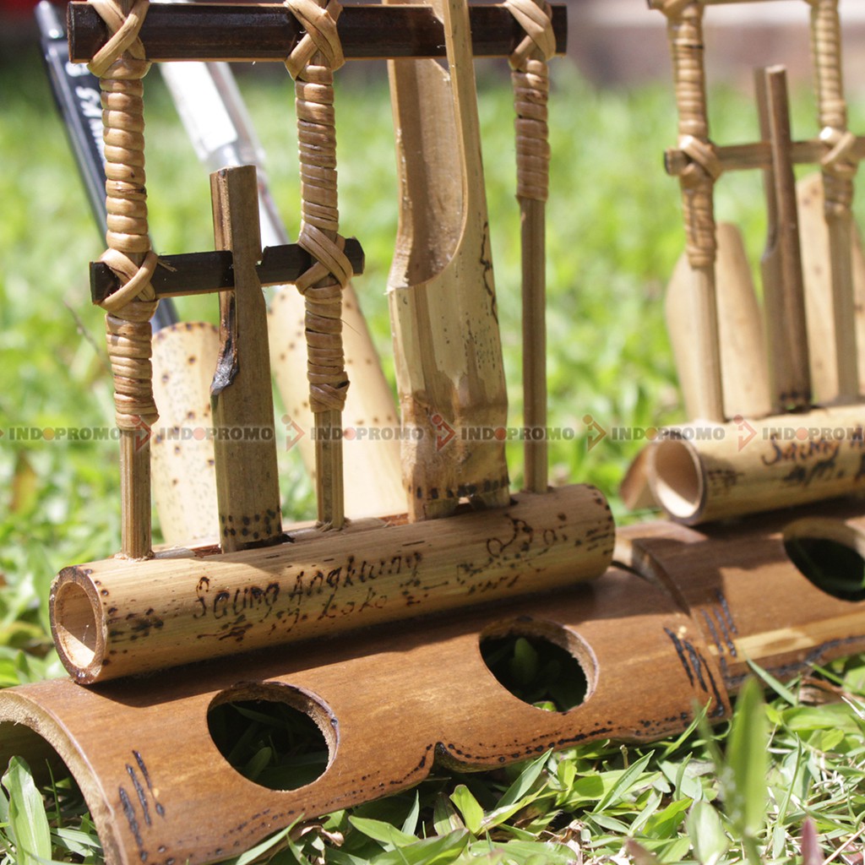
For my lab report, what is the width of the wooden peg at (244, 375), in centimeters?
1.1 cm
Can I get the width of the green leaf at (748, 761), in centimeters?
Just about 0.7 cm.
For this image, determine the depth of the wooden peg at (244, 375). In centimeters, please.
Depth: 36.9 cm.
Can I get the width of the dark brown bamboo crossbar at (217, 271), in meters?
Best guess: 0.008 m.
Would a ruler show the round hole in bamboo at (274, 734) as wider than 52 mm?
Nope.
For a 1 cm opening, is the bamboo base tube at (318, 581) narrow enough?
Nope.
